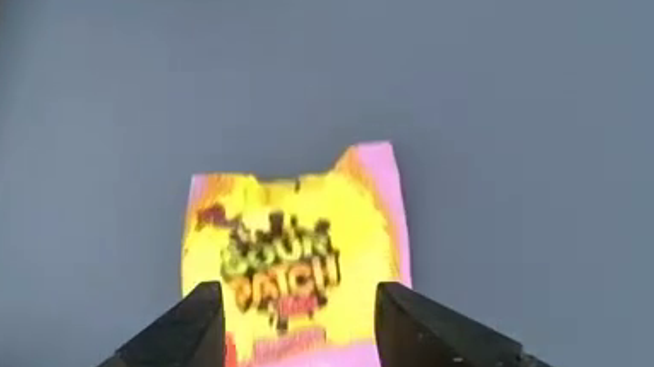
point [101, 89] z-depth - 188 mm
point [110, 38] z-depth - 188 mm
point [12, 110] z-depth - 193 mm
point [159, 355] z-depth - 69 mm
